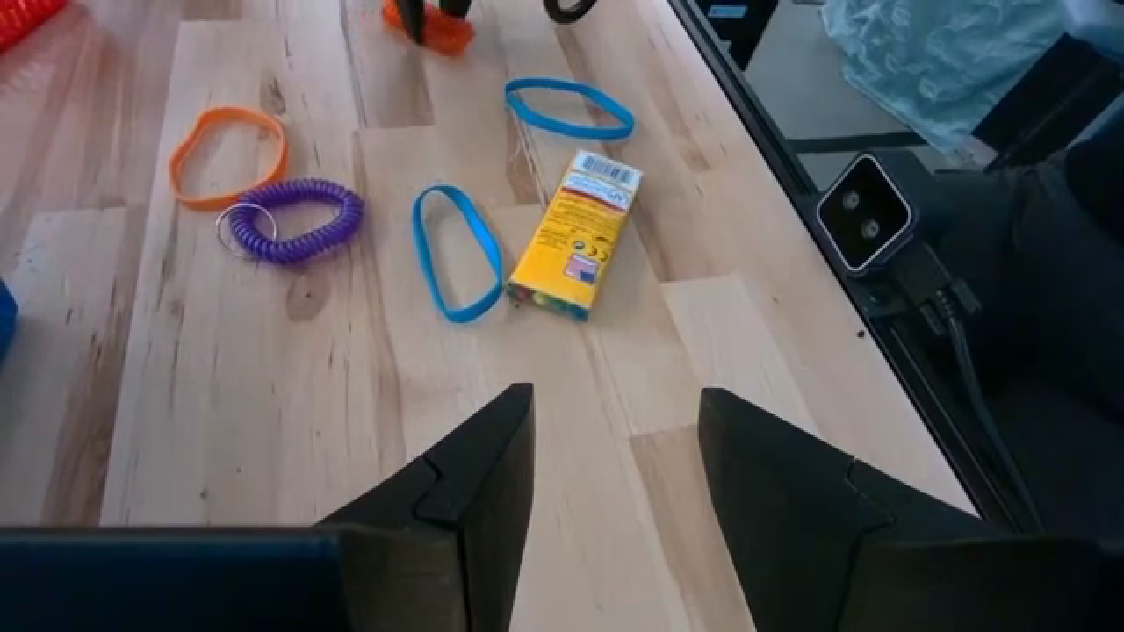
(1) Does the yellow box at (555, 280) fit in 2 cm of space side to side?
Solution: No.
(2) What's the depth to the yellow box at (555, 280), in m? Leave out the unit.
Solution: 0.244
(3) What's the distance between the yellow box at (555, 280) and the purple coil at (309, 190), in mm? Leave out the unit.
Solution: 123
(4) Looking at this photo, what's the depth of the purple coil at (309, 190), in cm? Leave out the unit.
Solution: 26.1
